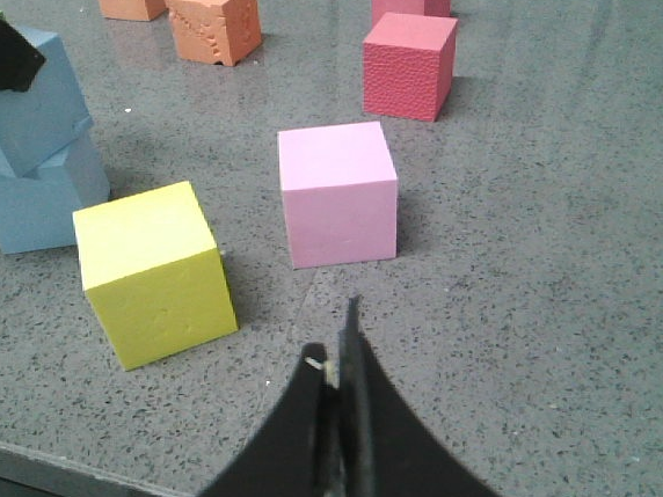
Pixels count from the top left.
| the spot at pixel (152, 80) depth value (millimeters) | 531 |
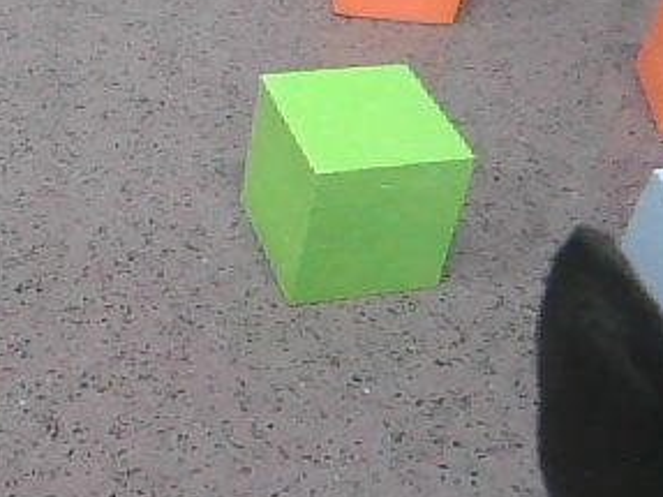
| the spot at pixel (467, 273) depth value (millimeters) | 447 |
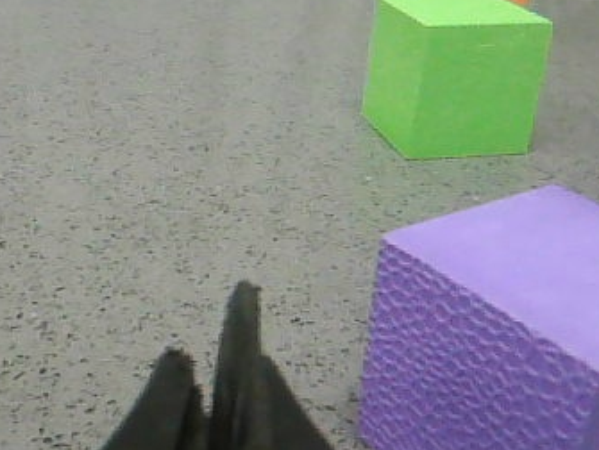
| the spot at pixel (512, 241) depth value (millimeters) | 206 |
